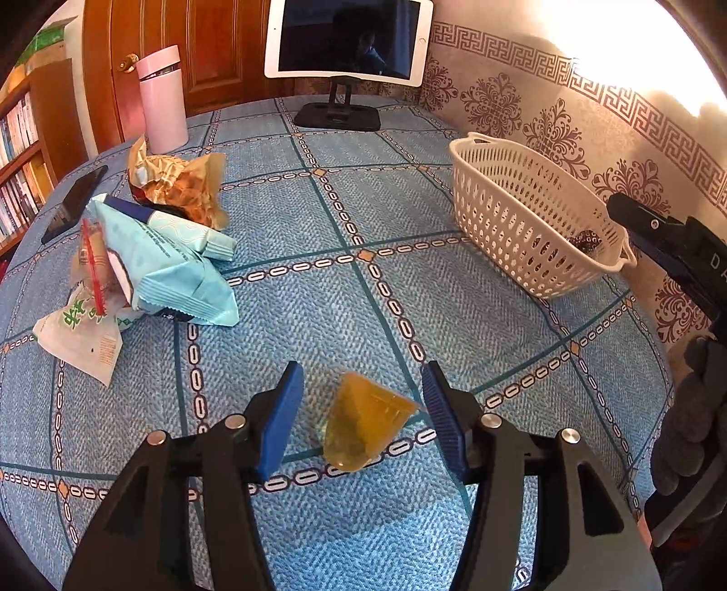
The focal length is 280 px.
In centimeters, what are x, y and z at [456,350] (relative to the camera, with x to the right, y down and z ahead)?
(5.8, 3.2, 16.2)

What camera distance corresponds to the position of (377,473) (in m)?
0.115

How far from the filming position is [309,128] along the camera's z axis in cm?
35.6

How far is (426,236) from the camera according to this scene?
0.223 m

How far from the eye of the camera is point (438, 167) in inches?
12.31

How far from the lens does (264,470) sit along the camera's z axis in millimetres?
61

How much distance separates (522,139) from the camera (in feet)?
1.074

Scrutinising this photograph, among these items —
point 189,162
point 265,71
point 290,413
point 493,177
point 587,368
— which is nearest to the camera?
point 290,413

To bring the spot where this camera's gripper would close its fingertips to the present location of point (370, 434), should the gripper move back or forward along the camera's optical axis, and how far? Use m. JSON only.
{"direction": "back", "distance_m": 0.022}

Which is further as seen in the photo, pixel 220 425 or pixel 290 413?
pixel 290 413

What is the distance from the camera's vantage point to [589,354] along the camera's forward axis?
16.7 cm

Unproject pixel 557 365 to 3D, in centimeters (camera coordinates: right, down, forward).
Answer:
(14.1, 4.8, 16.0)

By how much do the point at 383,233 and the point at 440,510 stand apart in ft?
0.637

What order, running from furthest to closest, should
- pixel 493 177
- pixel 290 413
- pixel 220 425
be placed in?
pixel 493 177, pixel 290 413, pixel 220 425

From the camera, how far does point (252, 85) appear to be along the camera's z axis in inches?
26.91

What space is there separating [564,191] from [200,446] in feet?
1.162

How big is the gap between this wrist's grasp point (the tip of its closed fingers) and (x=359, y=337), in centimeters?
3.2

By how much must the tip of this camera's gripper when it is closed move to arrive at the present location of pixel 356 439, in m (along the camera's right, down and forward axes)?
(-0.001, 0.026, -0.022)

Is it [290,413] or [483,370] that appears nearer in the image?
[290,413]

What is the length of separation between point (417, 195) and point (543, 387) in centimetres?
20.6

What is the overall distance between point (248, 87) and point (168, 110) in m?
0.636

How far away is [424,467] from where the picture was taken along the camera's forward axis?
0.119 meters

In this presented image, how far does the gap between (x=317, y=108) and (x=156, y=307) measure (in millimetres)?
446

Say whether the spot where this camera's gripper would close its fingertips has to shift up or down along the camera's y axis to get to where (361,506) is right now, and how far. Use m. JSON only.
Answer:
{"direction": "down", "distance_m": 0.062}

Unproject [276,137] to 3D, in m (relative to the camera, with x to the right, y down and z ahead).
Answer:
(-0.116, -0.221, 0.326)

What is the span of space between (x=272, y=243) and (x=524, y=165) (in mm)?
274
